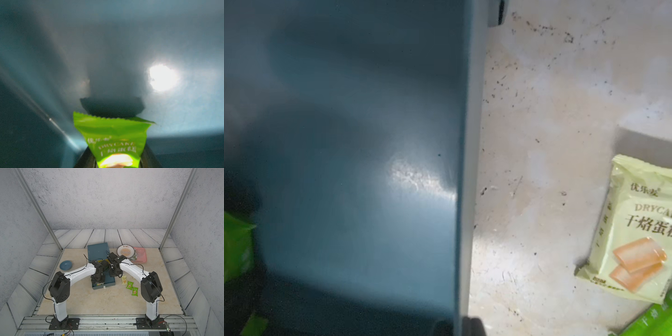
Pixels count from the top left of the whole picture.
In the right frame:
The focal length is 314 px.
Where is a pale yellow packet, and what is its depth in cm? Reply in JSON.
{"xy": [646, 233], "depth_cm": 17.9}
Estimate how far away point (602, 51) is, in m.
0.175
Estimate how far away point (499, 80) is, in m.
0.187
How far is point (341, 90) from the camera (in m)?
0.137
